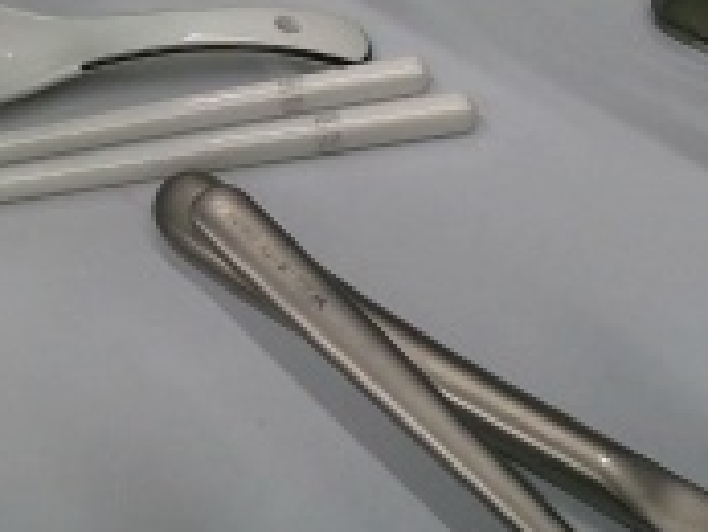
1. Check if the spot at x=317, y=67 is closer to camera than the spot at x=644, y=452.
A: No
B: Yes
A
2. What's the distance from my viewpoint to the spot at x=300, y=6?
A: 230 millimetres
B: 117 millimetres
A
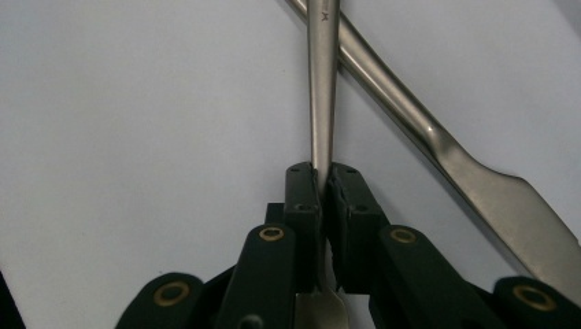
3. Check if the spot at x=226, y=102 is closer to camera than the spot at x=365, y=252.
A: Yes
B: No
B
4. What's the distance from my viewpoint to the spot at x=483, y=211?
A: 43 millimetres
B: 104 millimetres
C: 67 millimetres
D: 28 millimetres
B
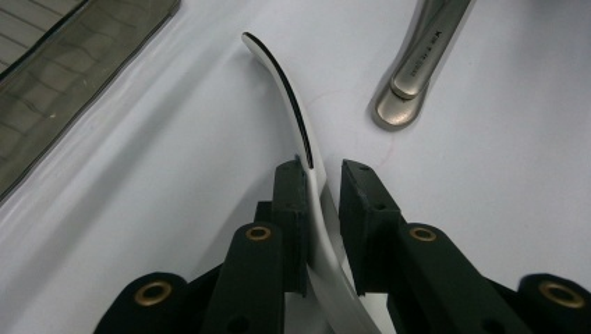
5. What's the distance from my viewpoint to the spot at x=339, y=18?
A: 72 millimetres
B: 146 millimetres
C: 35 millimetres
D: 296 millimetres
B
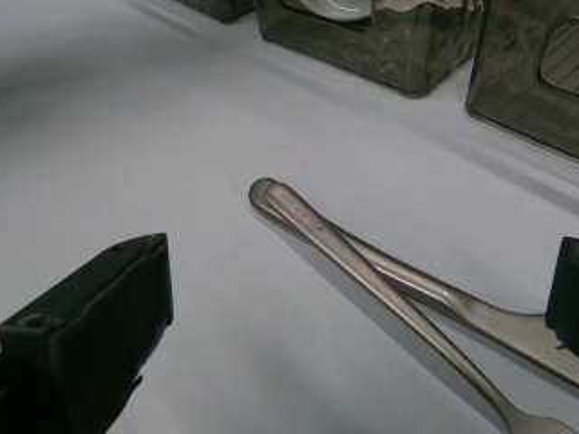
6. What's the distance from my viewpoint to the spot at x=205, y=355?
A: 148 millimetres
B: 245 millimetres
A
